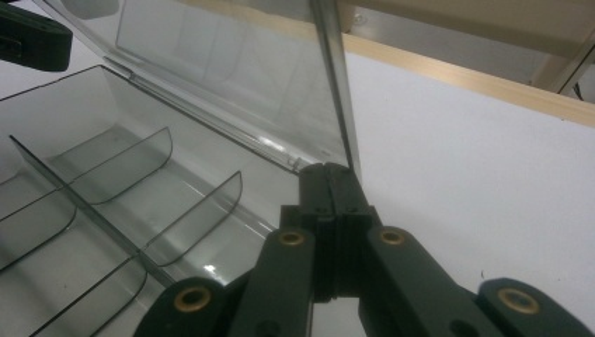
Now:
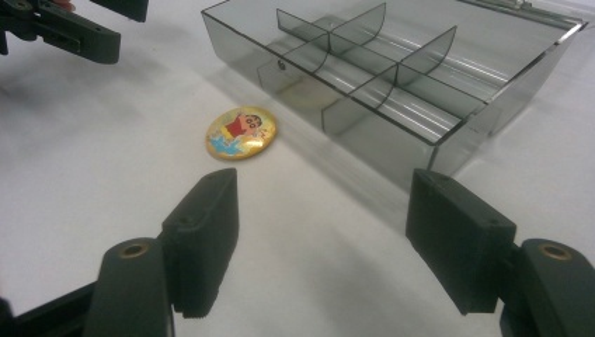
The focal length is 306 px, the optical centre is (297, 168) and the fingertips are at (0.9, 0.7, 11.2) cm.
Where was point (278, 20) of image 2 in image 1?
[17, 147]
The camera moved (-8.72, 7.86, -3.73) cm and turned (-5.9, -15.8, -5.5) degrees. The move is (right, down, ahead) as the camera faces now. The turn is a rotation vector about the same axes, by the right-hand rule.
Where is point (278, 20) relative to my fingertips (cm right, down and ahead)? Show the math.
Same point in image 1: (17, 147)
Lens distortion: small
Corrected for the turn = (17, 147) rotated by (5.9, 15.8, 5.5) degrees = (145, 102)
Shift in x = 145 - 278 = -133 px
Pixels from centre = 145 - 297 = -152 px
Depth = (focal length * move right - pixels from centre * move ahead) / shift = (306 * (-8.72) - (-152) * (-3.73)) / (-133) = (-2668.32 - 566.96) / (-133) = -3235.28 / (-133) = 24.3 cm
Right of the camera = (x - centre x) * depth / focal length = (278 - 297) * 24.3 / 306 = -1.5 cm
Down from the camera = (y - centre y) * depth / focal length = (20 - 168) * 24.3 / 306 = -11.8 cm
From the fingertips = (right, down, depth) - fingertips = (-1.5, -11.8, 24.3) - (0.9, 0.7, 11.2) = (-2.4, -12.5, 13.1) cm
Between the fingers? no
